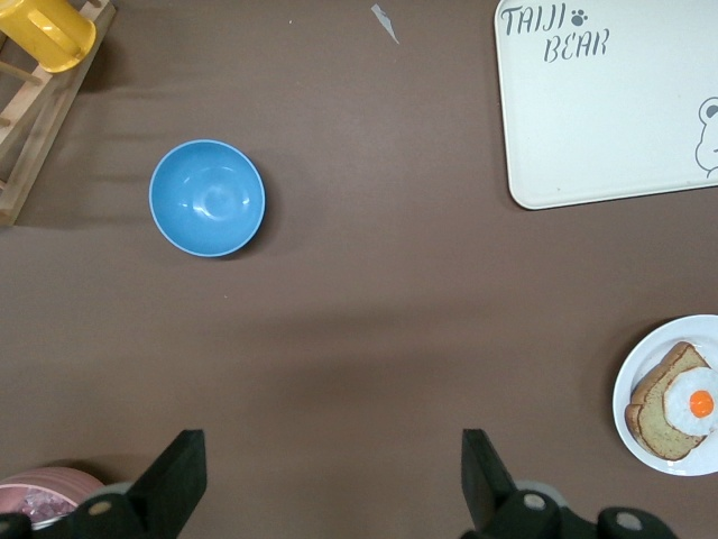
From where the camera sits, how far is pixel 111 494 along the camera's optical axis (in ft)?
0.363

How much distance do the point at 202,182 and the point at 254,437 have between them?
0.347 metres

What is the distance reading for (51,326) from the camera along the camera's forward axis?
57.6 cm

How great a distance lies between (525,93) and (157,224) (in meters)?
0.482

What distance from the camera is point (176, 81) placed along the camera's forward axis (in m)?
0.541

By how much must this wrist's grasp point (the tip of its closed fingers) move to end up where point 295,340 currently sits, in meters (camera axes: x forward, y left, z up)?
(0.416, 0.079, -0.026)

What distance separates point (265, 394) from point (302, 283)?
0.161 meters

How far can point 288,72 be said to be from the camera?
54.1 centimetres

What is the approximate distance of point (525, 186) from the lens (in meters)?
0.558

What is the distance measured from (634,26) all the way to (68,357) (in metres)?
0.846

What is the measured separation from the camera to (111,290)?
571 millimetres

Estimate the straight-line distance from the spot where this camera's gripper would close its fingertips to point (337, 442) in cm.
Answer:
46.5

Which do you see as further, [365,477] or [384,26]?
[365,477]

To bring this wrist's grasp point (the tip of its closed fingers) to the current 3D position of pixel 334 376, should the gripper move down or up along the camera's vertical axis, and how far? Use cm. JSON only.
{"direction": "down", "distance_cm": 7.5}

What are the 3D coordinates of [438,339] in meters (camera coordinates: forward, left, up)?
(0.581, -0.101, -0.087)

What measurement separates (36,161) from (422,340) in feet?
1.779

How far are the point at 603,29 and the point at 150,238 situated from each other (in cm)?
63.0

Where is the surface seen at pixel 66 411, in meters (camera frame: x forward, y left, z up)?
(0.589, 0.405, -0.187)

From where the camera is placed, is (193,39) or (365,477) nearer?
(193,39)

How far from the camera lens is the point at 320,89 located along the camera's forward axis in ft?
1.785

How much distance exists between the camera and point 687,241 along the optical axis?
1.868 ft

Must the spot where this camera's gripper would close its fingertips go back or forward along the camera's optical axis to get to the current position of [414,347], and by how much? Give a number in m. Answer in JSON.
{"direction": "forward", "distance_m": 0.418}

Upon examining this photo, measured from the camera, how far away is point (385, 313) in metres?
0.577

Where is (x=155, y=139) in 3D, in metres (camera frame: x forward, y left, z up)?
(0.549, 0.263, 0.171)

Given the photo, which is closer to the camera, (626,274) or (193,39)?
(193,39)
